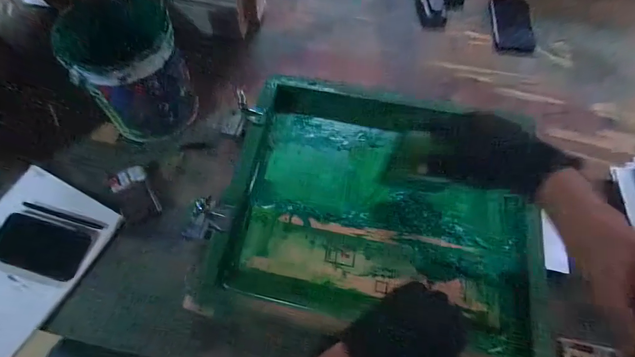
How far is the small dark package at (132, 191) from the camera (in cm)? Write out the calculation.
Edges: (123, 169), (145, 220)
Physical size ≈ 8.7 cm
Size in the image = √((145 − 123)² + (220 − 169)²) = 56 px
Focal length ≈ 320 px
Depth = focal length × physical size / size in the image = 320 × 8.7 / 56 = 49.7 cm
